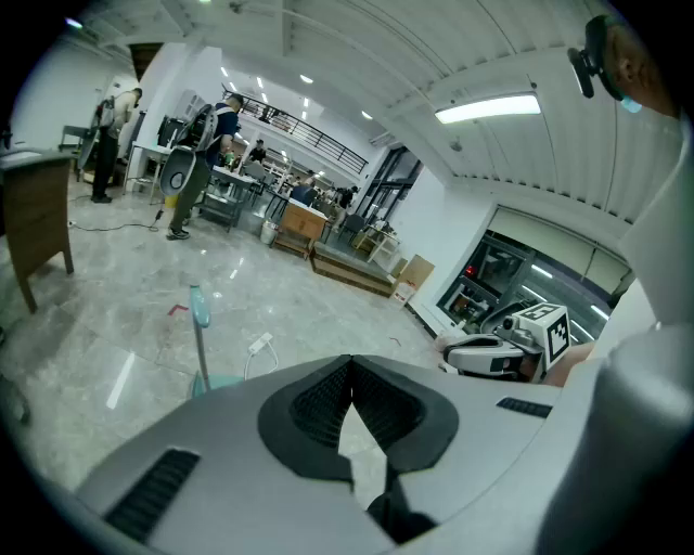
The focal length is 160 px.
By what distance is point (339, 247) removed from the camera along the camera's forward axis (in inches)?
147.44

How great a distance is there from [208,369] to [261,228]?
7.522ft

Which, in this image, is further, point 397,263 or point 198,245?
point 397,263

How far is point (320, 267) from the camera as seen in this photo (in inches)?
95.48

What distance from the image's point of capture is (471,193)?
2.528m

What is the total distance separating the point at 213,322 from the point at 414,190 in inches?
191.35

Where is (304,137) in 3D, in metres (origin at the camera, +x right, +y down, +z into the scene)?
(-1.710, -5.356, 5.213)

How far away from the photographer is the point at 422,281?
3003 mm

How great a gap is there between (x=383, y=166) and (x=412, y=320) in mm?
6343

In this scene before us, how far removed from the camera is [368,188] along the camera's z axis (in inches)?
252.41

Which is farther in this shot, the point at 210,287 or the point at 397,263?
the point at 397,263

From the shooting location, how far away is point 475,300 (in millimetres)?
2429

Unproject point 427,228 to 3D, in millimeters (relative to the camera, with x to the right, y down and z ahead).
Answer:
(1733, -988, 3289)

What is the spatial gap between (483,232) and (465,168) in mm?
1287

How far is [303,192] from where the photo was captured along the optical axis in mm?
2725

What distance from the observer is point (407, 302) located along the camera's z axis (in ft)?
10.222

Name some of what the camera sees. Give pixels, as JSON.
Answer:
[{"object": "handle", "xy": [197, 326]}, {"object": "pan", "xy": [218, 383]}]

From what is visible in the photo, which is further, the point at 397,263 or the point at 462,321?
the point at 397,263
